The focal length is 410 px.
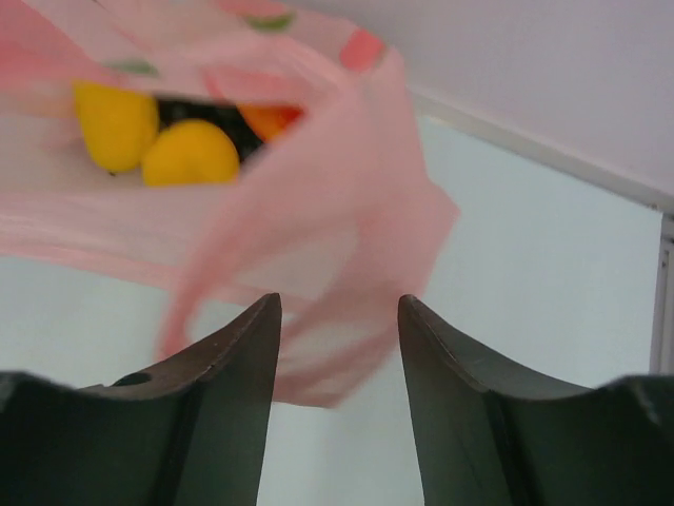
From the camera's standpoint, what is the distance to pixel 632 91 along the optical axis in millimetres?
389

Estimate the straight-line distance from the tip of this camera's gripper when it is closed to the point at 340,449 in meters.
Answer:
0.254

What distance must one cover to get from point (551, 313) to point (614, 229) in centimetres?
13.4

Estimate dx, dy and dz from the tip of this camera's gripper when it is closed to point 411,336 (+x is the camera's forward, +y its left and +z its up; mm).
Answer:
(-24, -22, -9)

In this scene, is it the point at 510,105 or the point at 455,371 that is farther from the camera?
the point at 510,105

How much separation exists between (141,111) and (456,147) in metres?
0.316

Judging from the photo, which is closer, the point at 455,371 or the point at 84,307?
the point at 455,371

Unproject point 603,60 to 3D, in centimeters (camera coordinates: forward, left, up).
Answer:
(36.8, -23.2, 16.6)

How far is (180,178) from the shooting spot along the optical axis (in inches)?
13.78

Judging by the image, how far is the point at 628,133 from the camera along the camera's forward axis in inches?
17.14

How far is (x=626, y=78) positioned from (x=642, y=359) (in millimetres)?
278

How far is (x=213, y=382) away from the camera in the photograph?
0.253 feet

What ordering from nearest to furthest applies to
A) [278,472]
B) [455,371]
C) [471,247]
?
[455,371]
[278,472]
[471,247]

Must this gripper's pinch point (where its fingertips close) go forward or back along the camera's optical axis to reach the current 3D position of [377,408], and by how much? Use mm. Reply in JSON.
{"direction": "forward", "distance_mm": 217}

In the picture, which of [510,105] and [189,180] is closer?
[189,180]

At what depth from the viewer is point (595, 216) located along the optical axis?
0.465 meters

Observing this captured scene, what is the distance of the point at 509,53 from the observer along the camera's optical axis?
38.8 cm

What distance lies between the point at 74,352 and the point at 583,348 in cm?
46.7

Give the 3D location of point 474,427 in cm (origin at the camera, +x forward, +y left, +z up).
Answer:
(6.6, -2.1, -2.8)

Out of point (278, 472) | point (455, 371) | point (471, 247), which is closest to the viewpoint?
point (455, 371)

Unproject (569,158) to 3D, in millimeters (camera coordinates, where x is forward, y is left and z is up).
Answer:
(486, -266, 105)

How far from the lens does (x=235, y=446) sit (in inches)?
3.57

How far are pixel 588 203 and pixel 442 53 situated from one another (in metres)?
0.235

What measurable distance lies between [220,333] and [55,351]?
30.9 cm

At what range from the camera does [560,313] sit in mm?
423

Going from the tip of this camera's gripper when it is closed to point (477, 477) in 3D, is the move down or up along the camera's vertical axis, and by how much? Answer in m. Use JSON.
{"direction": "down", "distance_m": 0.022}

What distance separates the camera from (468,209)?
439mm
